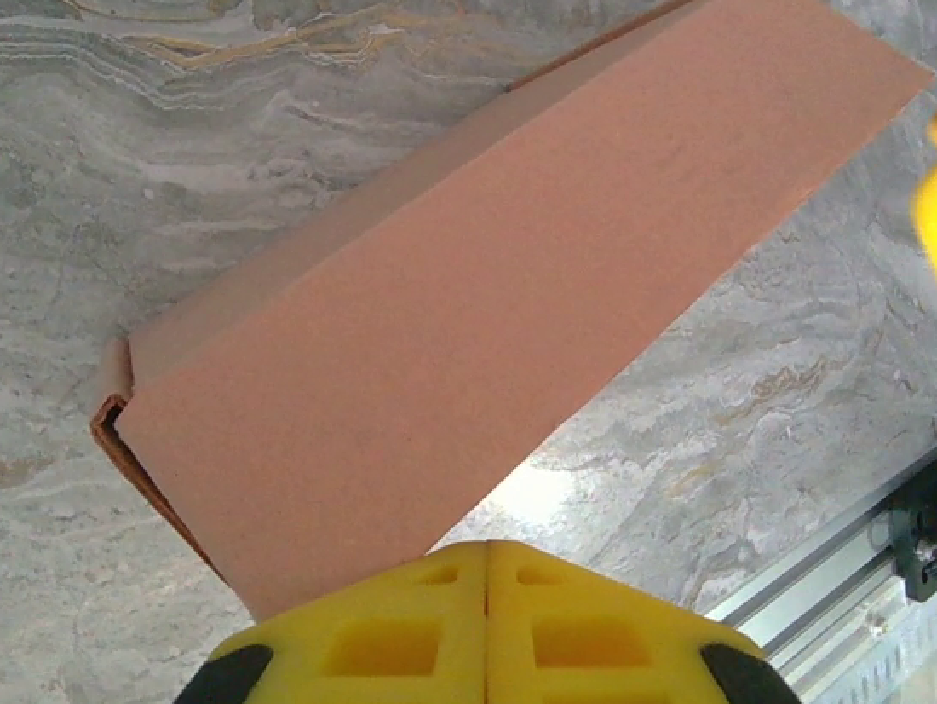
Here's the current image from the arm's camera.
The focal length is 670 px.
the paper box at (500, 311) forward distance from tips along the gripper's pointing direction ... 0.8 inches
sideways offset of the paper box at (500, 311) from fingertips ... right 0.1 inches
Aim at the paper box at (500, 311) image vertical direction ... up
